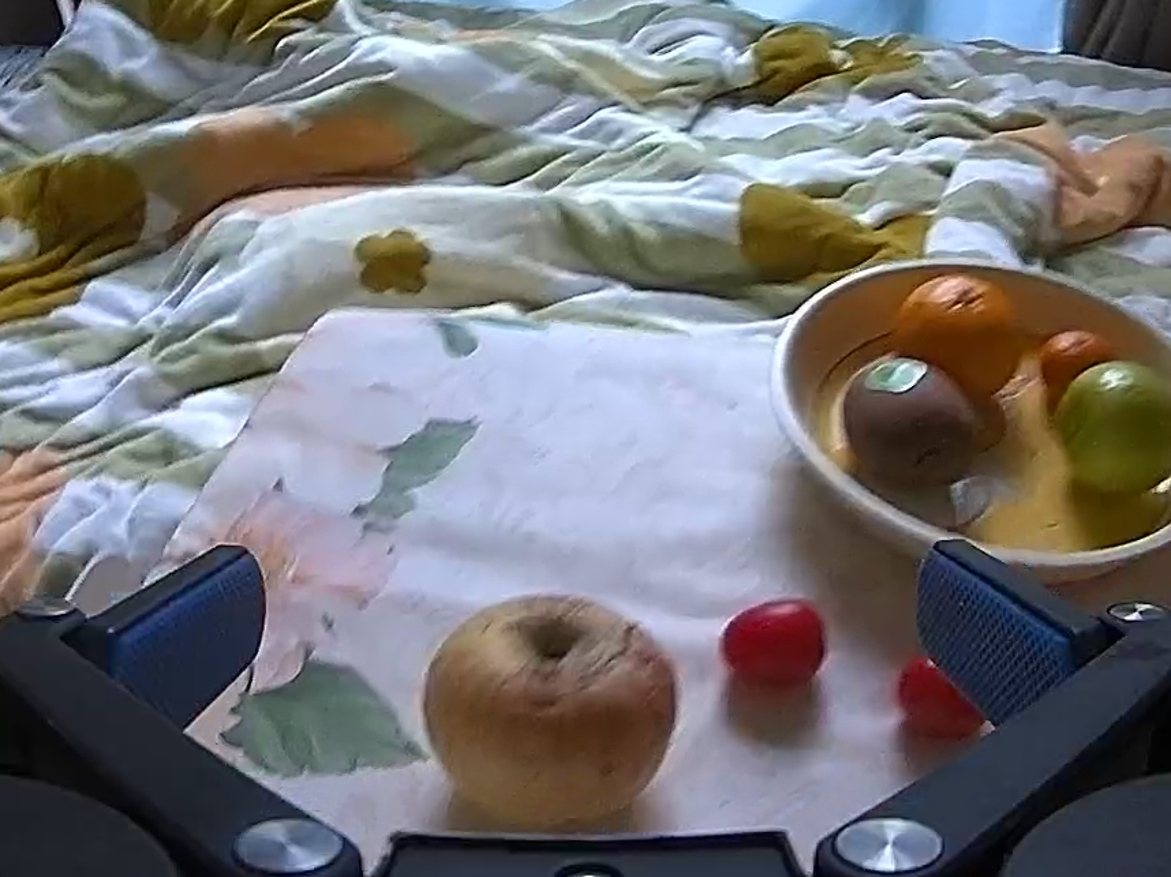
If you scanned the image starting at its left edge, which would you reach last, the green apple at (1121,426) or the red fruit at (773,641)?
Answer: The green apple
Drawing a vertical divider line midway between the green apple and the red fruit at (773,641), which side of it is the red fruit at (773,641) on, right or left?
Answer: Left
